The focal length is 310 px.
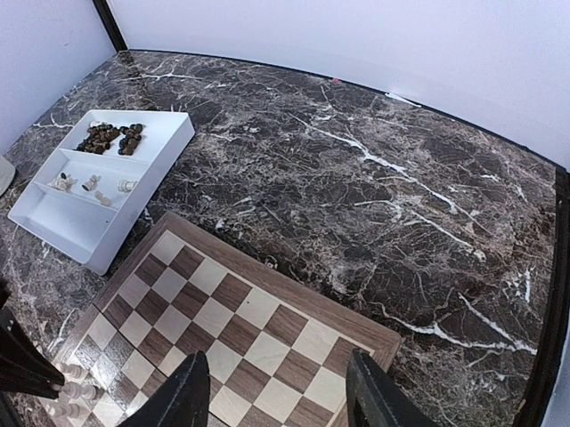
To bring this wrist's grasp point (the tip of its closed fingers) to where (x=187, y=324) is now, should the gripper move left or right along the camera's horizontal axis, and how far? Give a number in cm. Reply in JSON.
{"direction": "left", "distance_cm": 8.5}

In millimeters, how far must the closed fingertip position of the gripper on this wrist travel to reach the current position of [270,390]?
163

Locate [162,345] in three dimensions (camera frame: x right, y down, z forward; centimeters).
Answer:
(-10.8, 12.4, 25.8)

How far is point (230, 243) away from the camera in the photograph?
0.341m

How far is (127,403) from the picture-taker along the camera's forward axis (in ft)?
0.744

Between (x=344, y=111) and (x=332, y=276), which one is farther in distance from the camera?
(x=344, y=111)

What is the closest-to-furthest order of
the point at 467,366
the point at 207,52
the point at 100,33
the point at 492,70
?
the point at 467,366 < the point at 492,70 < the point at 207,52 < the point at 100,33

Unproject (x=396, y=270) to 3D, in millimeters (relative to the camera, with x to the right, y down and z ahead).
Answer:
(123, 58, 295)

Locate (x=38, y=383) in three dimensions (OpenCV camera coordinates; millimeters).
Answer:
(-183, 131, 160)

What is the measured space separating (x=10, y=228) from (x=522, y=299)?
0.785 m

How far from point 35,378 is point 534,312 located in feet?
1.550

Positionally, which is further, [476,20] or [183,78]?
[183,78]

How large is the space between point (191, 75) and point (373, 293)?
542 mm

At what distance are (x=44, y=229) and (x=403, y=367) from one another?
528 millimetres

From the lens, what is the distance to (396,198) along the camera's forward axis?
34.2 centimetres

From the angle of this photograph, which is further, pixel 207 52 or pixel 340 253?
pixel 207 52

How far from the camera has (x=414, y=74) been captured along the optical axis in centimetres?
42.5

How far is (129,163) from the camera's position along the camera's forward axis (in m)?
0.403

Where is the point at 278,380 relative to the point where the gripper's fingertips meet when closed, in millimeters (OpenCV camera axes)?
(1, 87, 137)

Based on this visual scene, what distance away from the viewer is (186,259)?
308 millimetres

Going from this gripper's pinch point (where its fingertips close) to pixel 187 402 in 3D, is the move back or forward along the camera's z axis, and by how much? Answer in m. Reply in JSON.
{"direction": "back", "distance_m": 0.022}

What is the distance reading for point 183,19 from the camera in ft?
1.948

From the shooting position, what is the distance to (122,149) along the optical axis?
1.480 feet

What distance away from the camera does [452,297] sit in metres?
0.268

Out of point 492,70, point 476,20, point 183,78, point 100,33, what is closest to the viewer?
point 476,20

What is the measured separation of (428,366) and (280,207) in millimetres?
236

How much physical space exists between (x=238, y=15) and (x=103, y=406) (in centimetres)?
66.0
